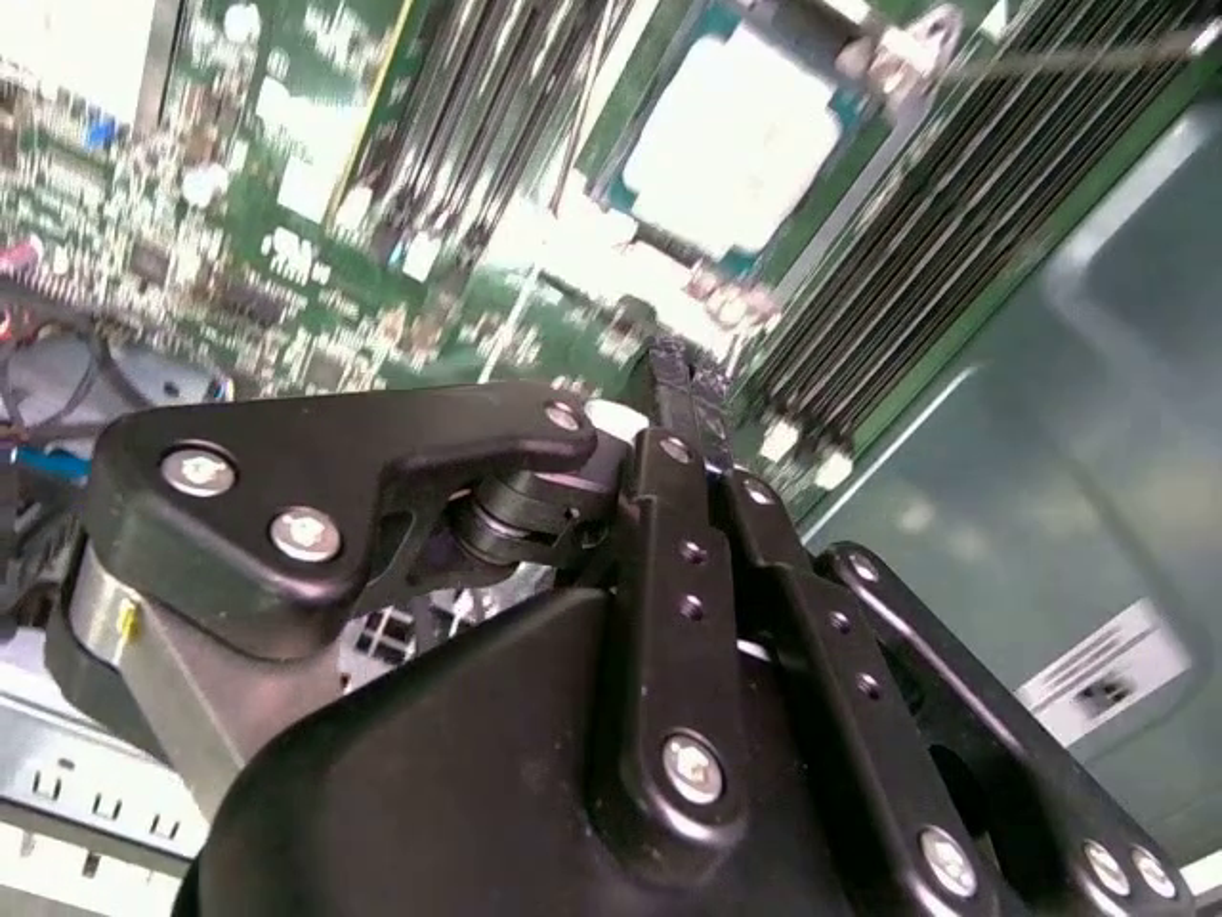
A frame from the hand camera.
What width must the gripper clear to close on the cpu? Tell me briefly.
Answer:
Maybe 1.7 inches.
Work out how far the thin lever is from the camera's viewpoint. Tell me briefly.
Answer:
It's roughly 7.0 inches from the lens.
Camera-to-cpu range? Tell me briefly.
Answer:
7.4 inches.
